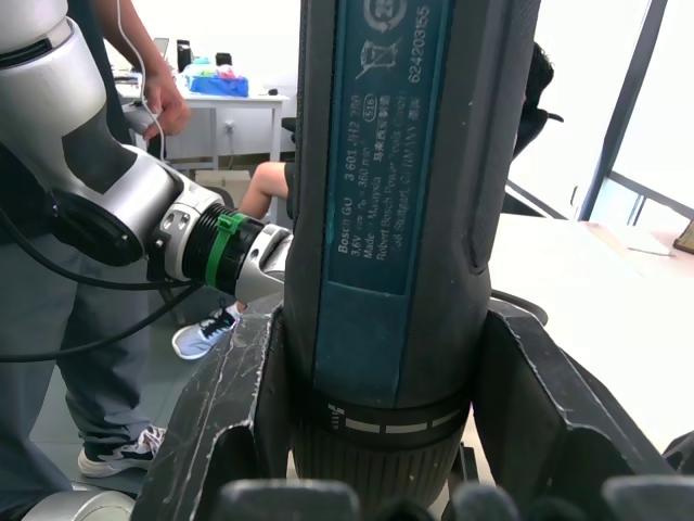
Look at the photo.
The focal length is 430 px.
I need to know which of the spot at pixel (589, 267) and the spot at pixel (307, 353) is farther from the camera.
The spot at pixel (589, 267) is the farther one.
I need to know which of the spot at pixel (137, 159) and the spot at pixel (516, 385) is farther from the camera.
The spot at pixel (137, 159) is the farther one.
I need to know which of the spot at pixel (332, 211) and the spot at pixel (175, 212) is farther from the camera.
The spot at pixel (175, 212) is the farther one.
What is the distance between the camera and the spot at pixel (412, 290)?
It's 6cm away.
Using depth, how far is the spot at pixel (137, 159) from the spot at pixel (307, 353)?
Best guess: 25cm.
